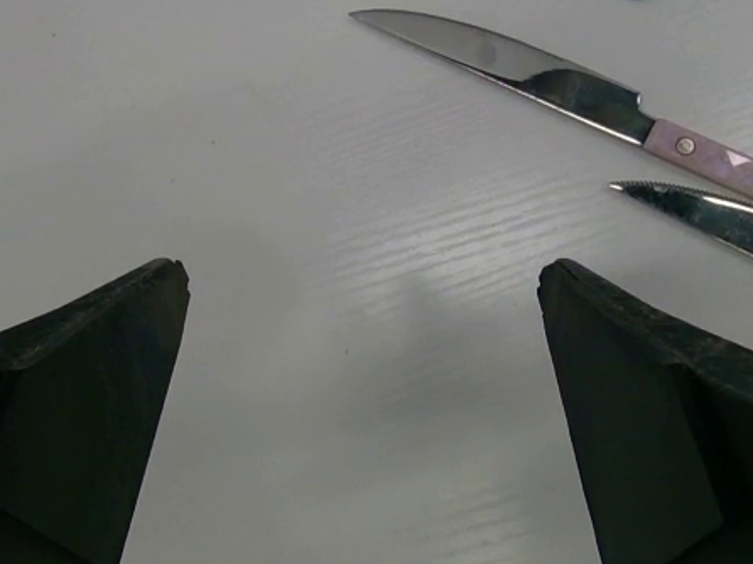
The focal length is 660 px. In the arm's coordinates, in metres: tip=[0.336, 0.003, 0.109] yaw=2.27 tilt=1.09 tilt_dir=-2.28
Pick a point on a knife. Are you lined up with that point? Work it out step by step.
Knife: at (633, 110)
Going straight down, the gripper lands at: (447, 284)
Error right in the picture ≈ 0.067 m
Error up in the picture ≈ 0.058 m
Picture right, in the arm's axes = (cos(yaw), sin(yaw)) = (cos(2.27), sin(2.27)) = (-0.644, 0.765)
Picture up, in the arm's axes = (-sin(yaw), cos(yaw)) = (-0.765, -0.644)
Move = error right × picture right + error up × picture up = 0.067 × (-0.644, 0.765) + 0.058 × (-0.765, -0.644) = (-0.088, 0.014) m
Target = tip + move = (0.336, 0.003) + (-0.088, 0.014) = (0.248, 0.017) m
Distance to move = √((-0.088)² + 0.014²) = 0.089 m
Lined up (within 0.02 m)? 0.089 ≥ 0.02, so no
